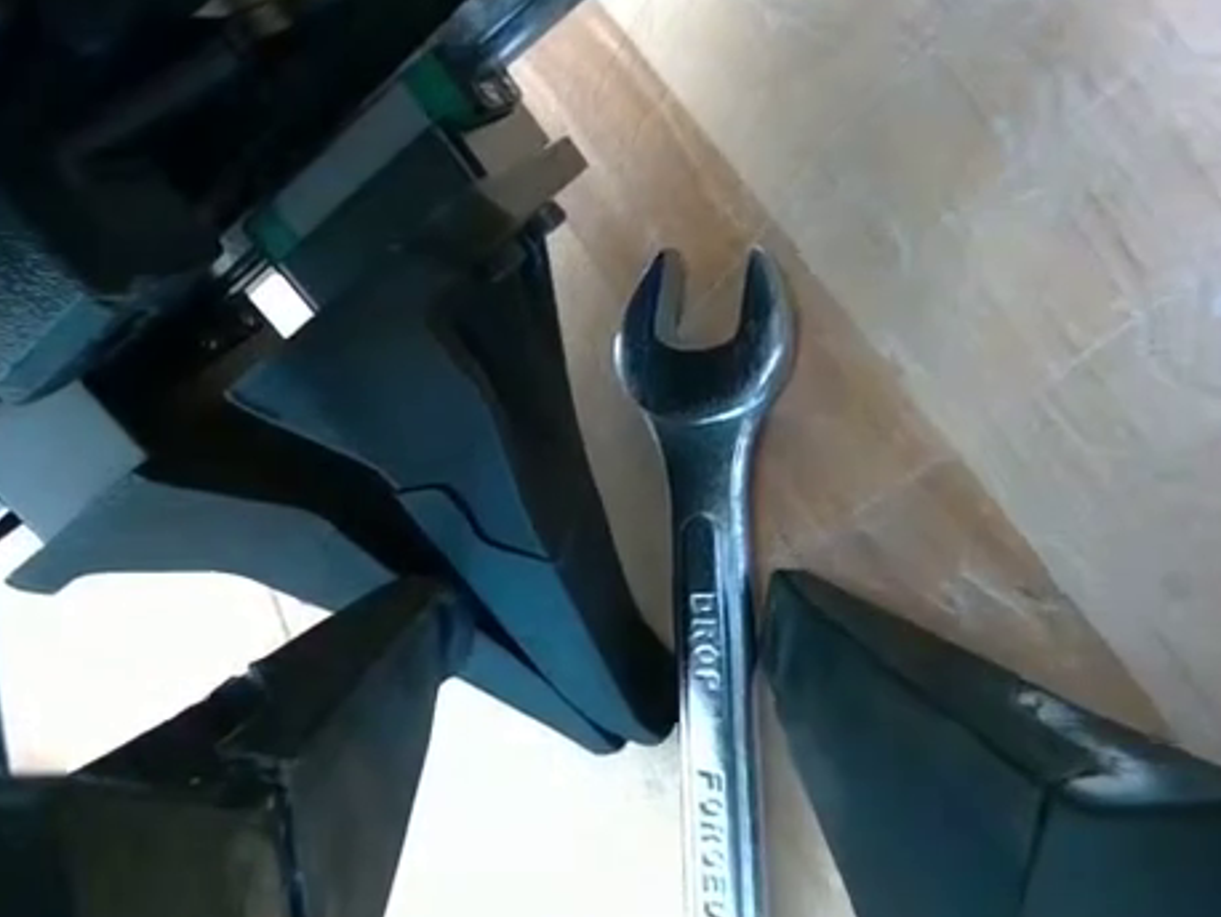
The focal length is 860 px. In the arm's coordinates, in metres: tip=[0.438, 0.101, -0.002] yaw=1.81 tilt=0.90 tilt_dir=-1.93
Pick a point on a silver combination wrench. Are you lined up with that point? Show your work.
Silver combination wrench: pixel (710, 590)
Going straight down, the gripper lands at: (605, 605)
Offset right in the image ≈ 0.009 m
Offset up in the image ≈ 0.002 m
Image right, in the arm's axes = (cos(yaw), sin(yaw)) = (cos(1.81), sin(1.81)) = (-0.237, 0.972)
Image up, in the arm's axes = (-sin(yaw), cos(yaw)) = (-0.972, -0.237)
Move = offset right × image right + offset up × image up = 0.009 × (-0.237, 0.972) + 0.002 × (-0.972, -0.237) = (-0.004, 0.008) m
Goal = tip + move = (0.438, 0.101) + (-0.004, 0.008) = (0.434, 0.109) m
Distance to move = √((-0.004)² + 0.008²) = 0.009 m
Lined up (within 0.02 m)? 0.009 < 0.02, so yes
